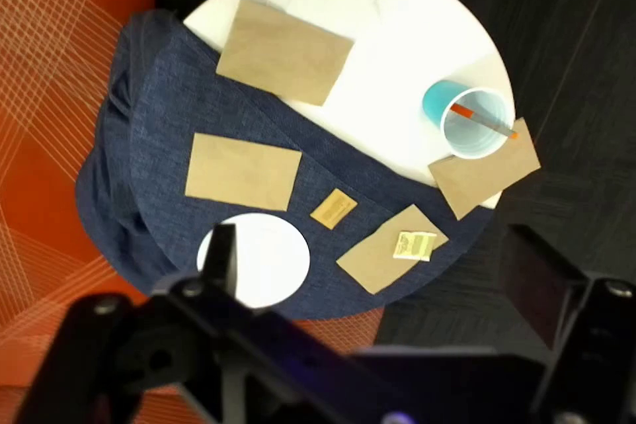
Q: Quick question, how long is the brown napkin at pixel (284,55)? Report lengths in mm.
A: 163 millimeters
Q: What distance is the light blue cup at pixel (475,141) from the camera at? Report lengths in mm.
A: 657 millimeters
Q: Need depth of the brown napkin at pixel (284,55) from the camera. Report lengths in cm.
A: 67.3 centimeters
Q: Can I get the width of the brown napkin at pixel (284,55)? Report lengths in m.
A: 0.104 meters
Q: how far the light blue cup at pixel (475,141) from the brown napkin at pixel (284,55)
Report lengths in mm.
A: 285 millimeters
